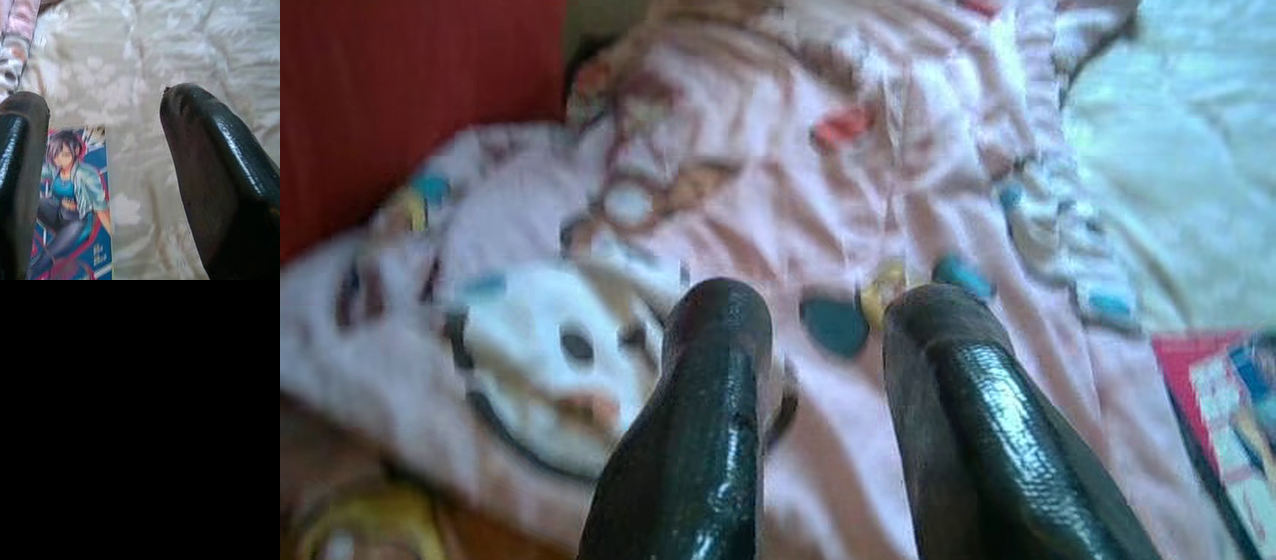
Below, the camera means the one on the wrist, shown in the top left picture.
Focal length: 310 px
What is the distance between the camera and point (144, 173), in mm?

About 399 mm.

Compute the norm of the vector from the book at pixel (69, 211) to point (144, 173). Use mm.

I'd say 107 mm.

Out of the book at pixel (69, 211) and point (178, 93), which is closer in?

Point (178, 93).

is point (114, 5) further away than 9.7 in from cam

Yes

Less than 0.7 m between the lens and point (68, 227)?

Yes

